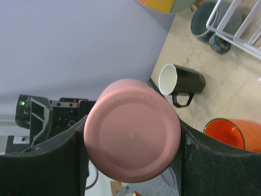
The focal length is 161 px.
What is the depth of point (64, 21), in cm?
56.2
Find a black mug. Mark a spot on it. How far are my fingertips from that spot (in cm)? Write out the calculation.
Where the fingertips would meet: pixel (131, 117), depth ≈ 15.0 cm
Black mug: pixel (185, 83), depth ≈ 41.3 cm
Forward = object depth − fingertip depth = 41.3 − 15.0 = 26.3 cm
Right of the fingertips ≈ 13.7 cm
Down from the fingertips ≈ -5.8 cm
Total distance = √(forward² + right² + down²) = √(26.3² + 13.7² + (-5.8)²) = 30.2 cm
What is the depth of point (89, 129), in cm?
9.9
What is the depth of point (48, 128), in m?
0.223
